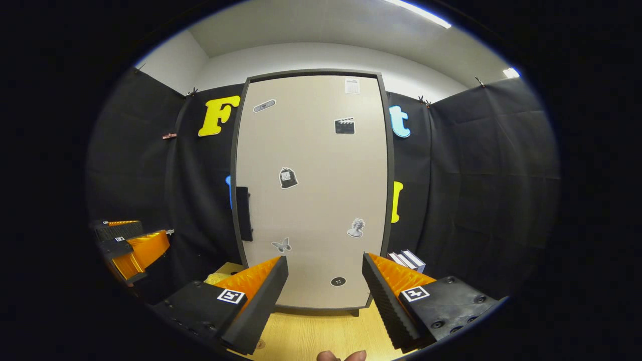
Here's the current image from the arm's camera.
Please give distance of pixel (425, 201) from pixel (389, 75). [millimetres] Approximately 1274 mm
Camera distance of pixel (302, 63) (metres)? Approximately 0.943 m
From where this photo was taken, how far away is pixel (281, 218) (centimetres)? Approximately 36.7 cm
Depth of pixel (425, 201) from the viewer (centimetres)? Approximately 103.0 cm
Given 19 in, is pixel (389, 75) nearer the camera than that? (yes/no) No
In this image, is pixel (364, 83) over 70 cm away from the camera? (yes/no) No
